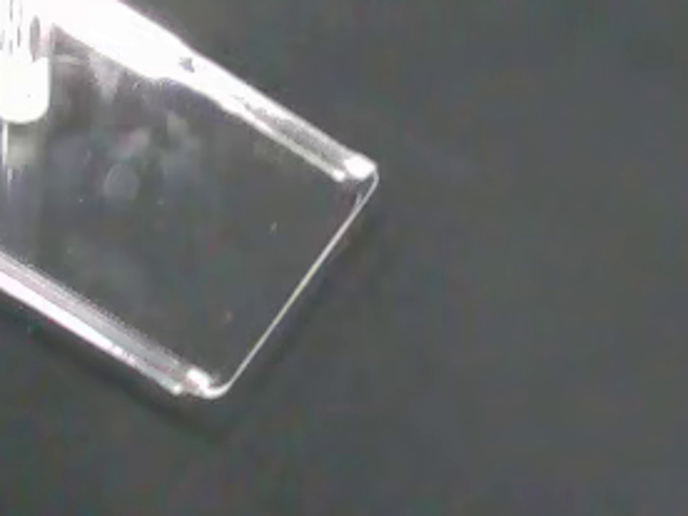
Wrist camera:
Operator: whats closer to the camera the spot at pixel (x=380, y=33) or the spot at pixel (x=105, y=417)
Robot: Should be the spot at pixel (x=105, y=417).
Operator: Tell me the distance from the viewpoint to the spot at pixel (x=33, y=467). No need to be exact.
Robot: I'd say 415 mm.
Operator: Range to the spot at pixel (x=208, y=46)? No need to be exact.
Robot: 495 mm or so.
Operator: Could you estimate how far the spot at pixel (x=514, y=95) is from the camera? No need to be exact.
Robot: It's roughly 514 mm from the lens.
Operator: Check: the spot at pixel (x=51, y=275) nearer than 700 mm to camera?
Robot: Yep.
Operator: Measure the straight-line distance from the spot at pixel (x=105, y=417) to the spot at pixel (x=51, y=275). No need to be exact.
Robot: About 46 mm.
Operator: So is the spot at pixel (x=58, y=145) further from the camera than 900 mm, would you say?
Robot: Nope.
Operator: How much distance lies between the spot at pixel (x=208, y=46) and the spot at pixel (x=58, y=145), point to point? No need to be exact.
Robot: Straight line: 62 mm.
